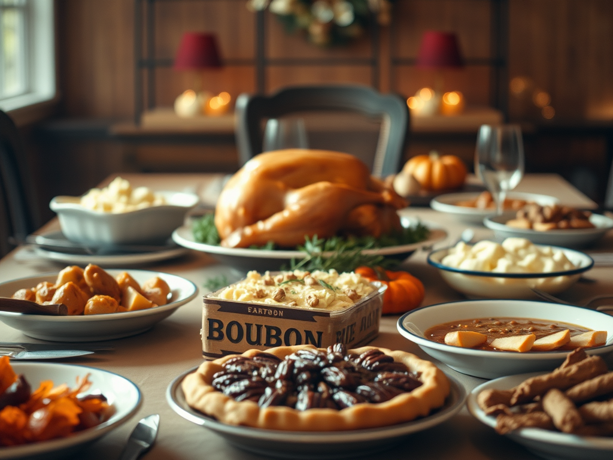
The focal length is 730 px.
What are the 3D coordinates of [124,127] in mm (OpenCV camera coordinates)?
(-1109, -623, 4473)

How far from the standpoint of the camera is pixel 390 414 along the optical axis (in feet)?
1.91

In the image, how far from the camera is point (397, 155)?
2668 mm

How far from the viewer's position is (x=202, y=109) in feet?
15.0

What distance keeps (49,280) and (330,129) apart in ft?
7.25

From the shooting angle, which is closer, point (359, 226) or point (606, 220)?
point (359, 226)

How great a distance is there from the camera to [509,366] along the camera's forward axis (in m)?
0.75

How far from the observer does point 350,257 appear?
45.3 inches

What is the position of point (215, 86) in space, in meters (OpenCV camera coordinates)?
(-0.63, -0.99, 5.08)

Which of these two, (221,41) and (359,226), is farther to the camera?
(221,41)

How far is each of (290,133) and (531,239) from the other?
0.62m

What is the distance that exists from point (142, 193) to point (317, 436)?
1016 mm

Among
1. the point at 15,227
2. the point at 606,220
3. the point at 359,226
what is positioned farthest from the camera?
the point at 15,227

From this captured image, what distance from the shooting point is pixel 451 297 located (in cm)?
118

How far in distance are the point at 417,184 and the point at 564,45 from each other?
344 cm

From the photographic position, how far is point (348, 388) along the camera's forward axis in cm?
61

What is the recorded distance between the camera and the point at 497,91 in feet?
16.1

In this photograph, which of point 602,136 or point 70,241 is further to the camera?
point 602,136

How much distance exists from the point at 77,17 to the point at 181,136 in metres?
1.23

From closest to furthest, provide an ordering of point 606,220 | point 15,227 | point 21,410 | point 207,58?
point 21,410 < point 606,220 < point 15,227 < point 207,58

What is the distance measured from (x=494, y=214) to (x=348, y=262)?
71 cm

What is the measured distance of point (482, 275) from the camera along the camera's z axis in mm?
1098

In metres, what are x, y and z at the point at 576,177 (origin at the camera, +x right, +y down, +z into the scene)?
(1.84, -0.36, 5.00)
